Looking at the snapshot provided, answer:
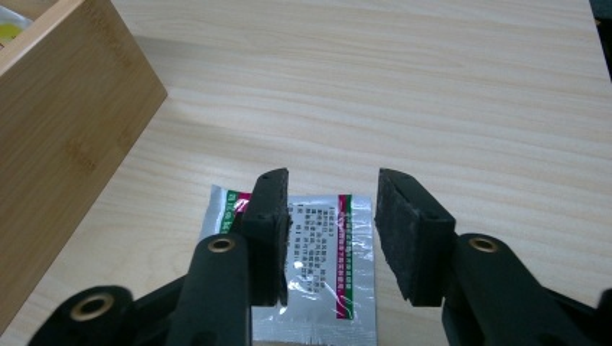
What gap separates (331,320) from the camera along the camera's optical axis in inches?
5.17

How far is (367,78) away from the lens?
8.20 inches

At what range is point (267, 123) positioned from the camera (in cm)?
19.5

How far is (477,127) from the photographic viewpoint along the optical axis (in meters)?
0.178

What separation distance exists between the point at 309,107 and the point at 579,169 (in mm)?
148

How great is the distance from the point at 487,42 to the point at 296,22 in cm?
14.0

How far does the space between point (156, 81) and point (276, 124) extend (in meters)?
0.084

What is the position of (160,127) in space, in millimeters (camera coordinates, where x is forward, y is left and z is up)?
(201, 93, 29)

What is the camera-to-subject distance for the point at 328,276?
5.53 inches

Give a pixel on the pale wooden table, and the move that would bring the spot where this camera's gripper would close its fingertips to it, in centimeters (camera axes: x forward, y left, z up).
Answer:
(403, 92), offset (8.6, -5.3, 5.7)

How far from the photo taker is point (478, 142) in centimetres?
17.3

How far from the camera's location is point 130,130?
189mm

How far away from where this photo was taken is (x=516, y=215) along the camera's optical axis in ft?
0.488

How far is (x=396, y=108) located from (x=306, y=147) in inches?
2.39

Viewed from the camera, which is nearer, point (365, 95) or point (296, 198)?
point (296, 198)

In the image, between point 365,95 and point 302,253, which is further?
point 365,95

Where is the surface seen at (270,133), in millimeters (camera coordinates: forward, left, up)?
(191, 21, 24)

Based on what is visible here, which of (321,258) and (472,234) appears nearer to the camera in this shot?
(472,234)
